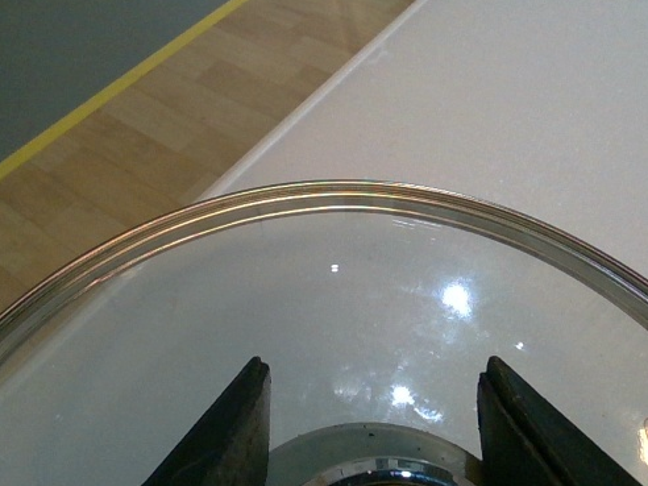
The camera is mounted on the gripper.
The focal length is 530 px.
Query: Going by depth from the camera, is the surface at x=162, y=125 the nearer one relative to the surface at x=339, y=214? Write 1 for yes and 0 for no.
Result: 0
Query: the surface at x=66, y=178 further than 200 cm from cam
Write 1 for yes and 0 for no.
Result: 0
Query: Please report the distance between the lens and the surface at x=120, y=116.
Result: 154.5 cm
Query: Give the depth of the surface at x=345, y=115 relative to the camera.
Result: 34.6 cm
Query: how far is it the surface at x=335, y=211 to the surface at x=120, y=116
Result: 153.2 cm
